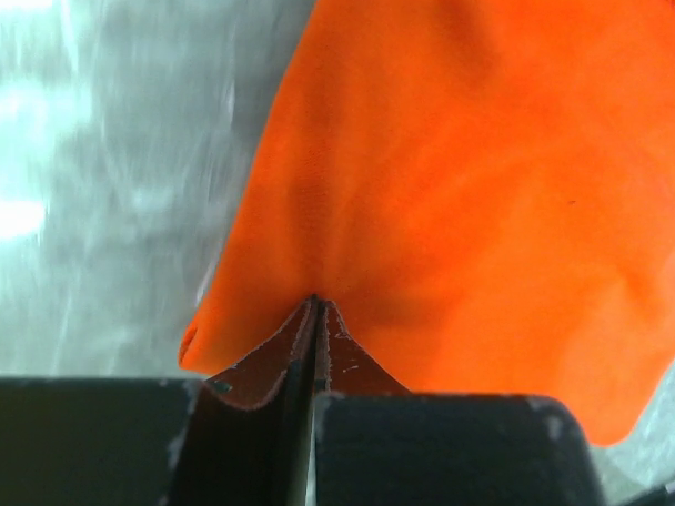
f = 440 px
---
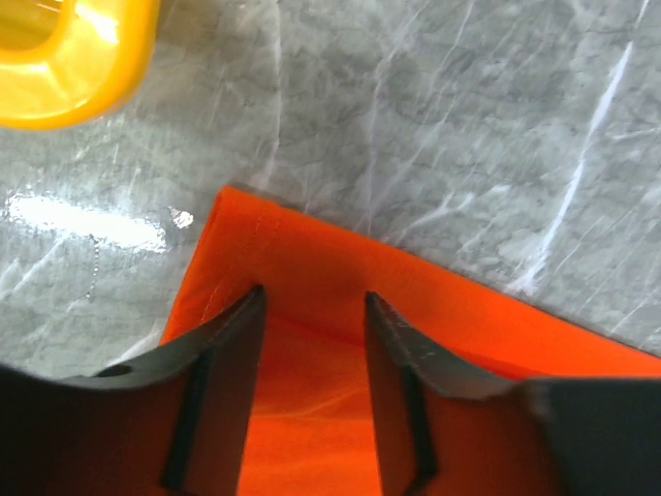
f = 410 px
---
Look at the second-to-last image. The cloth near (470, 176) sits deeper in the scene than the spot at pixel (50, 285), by 27 mm.
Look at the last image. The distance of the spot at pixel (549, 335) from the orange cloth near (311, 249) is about 124 mm.
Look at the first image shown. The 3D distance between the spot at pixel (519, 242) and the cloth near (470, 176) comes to 39 mm.
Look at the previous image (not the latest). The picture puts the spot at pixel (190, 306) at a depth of 137 mm.
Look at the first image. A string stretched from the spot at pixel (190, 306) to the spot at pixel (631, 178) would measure 174 mm.
